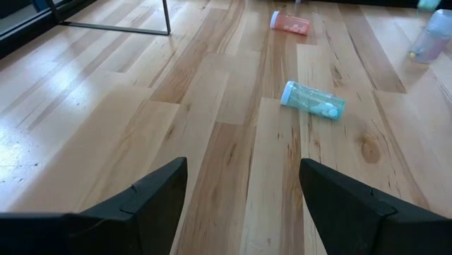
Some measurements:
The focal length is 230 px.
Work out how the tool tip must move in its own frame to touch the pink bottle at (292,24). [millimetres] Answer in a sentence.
Using the gripper's own axes, the move from the fingertips to the pink bottle at (292,24) is 97 millimetres right, 90 millimetres up and 318 millimetres forward.

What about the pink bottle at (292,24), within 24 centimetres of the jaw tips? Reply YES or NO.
NO

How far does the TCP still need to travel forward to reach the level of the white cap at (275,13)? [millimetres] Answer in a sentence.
The forward distance from the fingertips along the gripper's axis to the white cap at (275,13) is 326 millimetres.

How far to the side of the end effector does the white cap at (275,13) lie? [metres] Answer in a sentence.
In the left-right direction, the white cap at (275,13) is displaced from the claw by 0.069 metres right.

